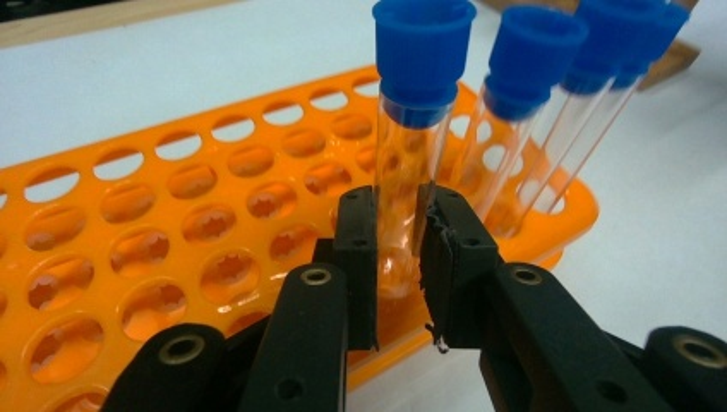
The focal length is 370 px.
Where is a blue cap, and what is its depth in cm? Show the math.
Pixel: (540, 33)
Endpoints: (493, 53), (563, 74)
Apparent size = √((563 - 493)² + (74 - 53)²) = 73 px
Real size ≈ 1.4 cm
Distance = focal length · real size / apparent size = 370 · 1.4 / 73 = 7.1 cm
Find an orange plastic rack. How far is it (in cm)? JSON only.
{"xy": [162, 222], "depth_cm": 12.7}
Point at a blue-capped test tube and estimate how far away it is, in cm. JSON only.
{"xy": [422, 26], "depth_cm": 4.8}
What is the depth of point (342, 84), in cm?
17.9
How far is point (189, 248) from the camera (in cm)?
12.1
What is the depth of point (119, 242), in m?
0.122
